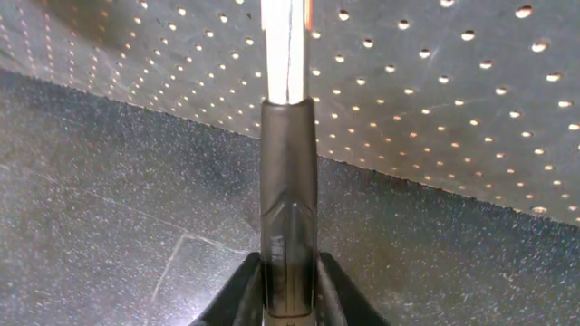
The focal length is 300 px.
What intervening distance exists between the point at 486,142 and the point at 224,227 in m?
0.198

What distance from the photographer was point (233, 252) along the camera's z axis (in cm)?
24.2

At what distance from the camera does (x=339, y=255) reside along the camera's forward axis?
0.754 feet

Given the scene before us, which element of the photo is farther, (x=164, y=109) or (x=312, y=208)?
(x=164, y=109)

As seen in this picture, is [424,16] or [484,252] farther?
[484,252]

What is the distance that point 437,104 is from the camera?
0.529ft

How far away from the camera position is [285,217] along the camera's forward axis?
0.078 metres

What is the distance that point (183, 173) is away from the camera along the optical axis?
27.6 centimetres

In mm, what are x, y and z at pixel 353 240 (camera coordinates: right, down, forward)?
(51, 59, 233)

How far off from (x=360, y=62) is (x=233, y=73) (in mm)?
91

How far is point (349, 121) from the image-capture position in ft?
0.671

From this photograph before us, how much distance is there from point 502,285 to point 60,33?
0.389 metres

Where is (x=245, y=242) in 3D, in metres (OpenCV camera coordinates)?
(-0.036, 0.063, 0.244)

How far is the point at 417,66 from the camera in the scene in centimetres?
14.3

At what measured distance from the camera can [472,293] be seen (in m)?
0.209

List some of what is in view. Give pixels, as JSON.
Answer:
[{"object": "metal shaft", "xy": [285, 45]}]

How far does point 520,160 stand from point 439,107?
0.213ft

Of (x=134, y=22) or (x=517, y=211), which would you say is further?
(x=517, y=211)
